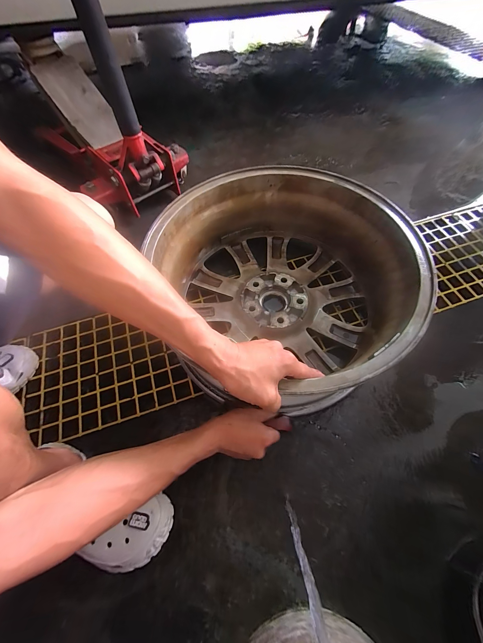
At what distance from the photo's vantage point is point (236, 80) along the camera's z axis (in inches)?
54.42

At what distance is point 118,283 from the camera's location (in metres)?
0.25

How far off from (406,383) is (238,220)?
1.709ft

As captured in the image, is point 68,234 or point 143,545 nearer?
point 68,234

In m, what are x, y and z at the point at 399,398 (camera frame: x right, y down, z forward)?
(0.317, 0.154, 0.506)

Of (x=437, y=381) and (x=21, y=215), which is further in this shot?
(x=437, y=381)

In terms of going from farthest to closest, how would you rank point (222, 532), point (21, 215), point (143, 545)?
point (222, 532) → point (143, 545) → point (21, 215)

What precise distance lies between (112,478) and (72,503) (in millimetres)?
40

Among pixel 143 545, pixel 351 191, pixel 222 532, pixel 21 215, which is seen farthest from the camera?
pixel 351 191

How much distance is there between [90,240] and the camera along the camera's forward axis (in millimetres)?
232

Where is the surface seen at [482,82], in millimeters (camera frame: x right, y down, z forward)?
(1306, -1298, 1365)

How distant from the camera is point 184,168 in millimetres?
835

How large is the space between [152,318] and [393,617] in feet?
1.73

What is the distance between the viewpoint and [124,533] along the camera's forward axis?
368 mm

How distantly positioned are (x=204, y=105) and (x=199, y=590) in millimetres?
1652

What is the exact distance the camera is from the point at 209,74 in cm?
134.2

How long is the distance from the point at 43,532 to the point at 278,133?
1289mm

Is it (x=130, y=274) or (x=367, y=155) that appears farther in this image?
(x=367, y=155)

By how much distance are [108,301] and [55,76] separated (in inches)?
38.34

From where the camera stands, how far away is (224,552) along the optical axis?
39.9cm

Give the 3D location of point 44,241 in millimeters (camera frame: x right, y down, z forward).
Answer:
(-176, -72, 225)

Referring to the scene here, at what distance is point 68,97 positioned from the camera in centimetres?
76.8

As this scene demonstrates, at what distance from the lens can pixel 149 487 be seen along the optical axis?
0.31m
